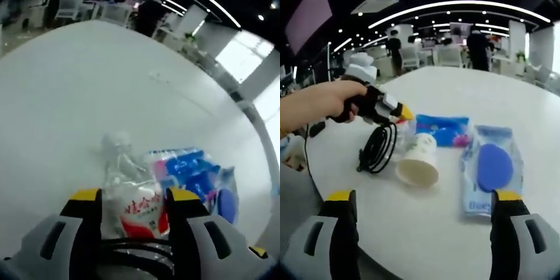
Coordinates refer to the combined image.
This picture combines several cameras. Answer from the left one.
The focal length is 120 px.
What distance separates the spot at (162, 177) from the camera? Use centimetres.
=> Roughly 15.8 centimetres from the viewpoint.
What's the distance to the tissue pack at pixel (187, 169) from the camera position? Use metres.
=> 0.174 metres from the camera.
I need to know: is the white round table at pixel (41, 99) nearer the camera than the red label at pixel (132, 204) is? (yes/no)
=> No
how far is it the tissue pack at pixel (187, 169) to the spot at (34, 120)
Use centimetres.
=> I get 23.1 centimetres.
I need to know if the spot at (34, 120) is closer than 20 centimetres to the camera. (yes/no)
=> Yes
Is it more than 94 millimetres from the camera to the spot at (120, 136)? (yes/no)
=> Yes
